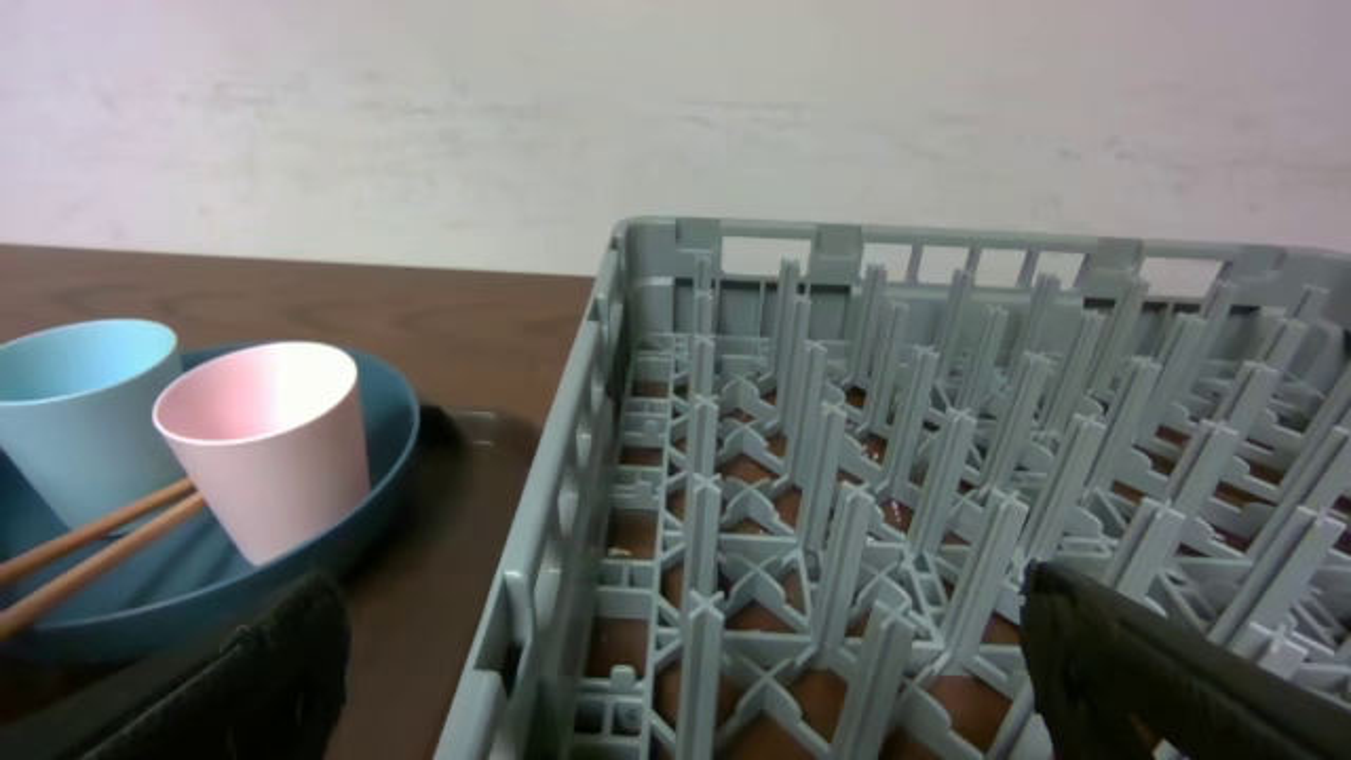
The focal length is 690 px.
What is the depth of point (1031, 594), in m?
0.089
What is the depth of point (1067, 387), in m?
0.396
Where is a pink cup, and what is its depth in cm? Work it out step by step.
Position in the image: (260, 412)
Endpoints: (229, 355), (339, 520)
Size in the image = sqrt((339 - 229)^2 + (520 - 355)^2) = 198 px
Real size: about 8.9 cm
Depth = focal length * real size / size in the image = 690 * 8.9 / 198 = 31.0 cm
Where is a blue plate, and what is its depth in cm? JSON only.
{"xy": [161, 581], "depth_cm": 30.0}
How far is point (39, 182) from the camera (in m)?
0.608
